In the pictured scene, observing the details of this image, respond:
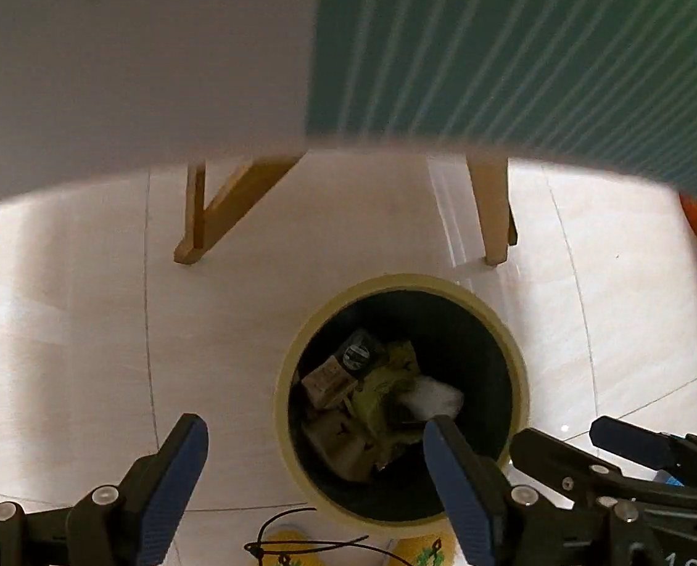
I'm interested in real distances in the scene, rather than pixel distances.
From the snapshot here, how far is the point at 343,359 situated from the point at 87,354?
1.470ft

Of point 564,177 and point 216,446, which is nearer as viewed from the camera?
point 216,446

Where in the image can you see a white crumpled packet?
(430,395)

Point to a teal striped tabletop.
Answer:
(574, 39)

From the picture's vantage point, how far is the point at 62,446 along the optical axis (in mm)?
482

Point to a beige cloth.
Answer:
[340,447]

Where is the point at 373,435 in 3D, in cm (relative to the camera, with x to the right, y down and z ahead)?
(3.4, 19.1, 45.0)

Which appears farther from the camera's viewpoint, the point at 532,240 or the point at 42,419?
the point at 532,240

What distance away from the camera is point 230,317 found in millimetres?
586

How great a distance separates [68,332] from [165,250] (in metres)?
0.24

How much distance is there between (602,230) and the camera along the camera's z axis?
0.74 m

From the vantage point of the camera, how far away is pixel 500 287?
2.156 ft

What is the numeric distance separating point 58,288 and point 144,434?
0.32m

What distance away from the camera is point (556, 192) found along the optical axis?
0.74 meters

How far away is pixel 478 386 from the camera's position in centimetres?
41.8

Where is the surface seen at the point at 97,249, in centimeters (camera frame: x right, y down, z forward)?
(-45.3, -7.1, 58.2)

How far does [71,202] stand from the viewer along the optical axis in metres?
0.60

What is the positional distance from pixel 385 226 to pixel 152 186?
43.4cm

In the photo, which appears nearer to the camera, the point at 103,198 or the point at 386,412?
the point at 386,412

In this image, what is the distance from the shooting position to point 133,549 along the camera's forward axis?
5.4cm
